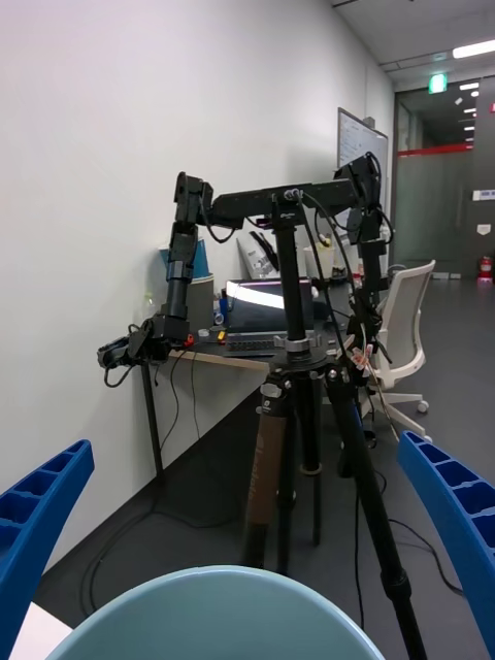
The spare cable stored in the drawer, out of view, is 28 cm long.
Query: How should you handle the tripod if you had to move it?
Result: Hold it firmly by its central column and move it slowly, keeping it upright and watching the cables and arms attached to it.
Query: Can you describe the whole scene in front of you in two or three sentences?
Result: I see an indoor room with a white wall and a dark floor, where a black tripod holds up a crossbar with jointed black arms at both ends. Behind it are a cluttered desk with a screen and keyboard, a pale office chair, and a glass partition further back. Two blue gripper fingers and a light blue-green rounded object are close to me at the bottom of the view.
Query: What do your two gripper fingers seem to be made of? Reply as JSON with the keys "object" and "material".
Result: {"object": "gripper fingers", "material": "plastic"}
Query: What's the camera depth reading for the black tripod seen at (299, 413) in cm? Roughly is fine.
Result: 72 cm
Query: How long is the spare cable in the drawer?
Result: The spare cable in the drawer is 28 cm long.
Query: Please give distance of the spot at pixel (20, 173) from the black tripod seen at (299, 413). I need it in cm. Roughly is fine.
Result: 108 cm
